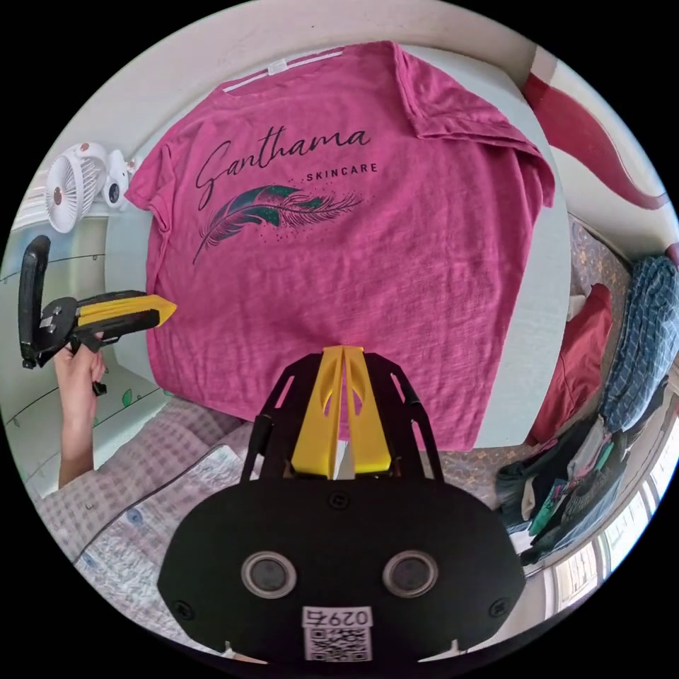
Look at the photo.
lens-to-point at column 502, row 337 distance: 7.0 inches
depth at the point at column 305, row 186: 7.0 inches
camera-to-point at column 319, row 303 distance: 8.5 inches
the point at column 254, row 337 depth (from camera): 9.6 inches
more distant of the point at column 339, row 234 / the point at column 242, row 276: The point at column 242, row 276
the point at column 209, row 329 camera distance: 10.1 inches
